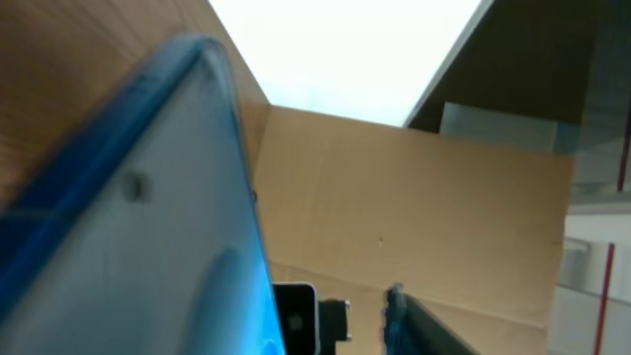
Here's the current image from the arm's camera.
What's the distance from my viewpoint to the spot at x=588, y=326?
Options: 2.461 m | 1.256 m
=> 2.461 m
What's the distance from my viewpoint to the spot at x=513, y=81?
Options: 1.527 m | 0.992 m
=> 0.992 m
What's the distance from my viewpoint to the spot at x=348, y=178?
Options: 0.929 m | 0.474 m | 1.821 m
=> 0.929 m
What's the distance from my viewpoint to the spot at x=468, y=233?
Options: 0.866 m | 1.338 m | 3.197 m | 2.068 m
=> 0.866 m
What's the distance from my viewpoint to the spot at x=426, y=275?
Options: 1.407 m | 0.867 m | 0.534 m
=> 0.867 m
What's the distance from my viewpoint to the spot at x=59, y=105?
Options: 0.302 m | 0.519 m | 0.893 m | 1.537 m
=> 0.302 m
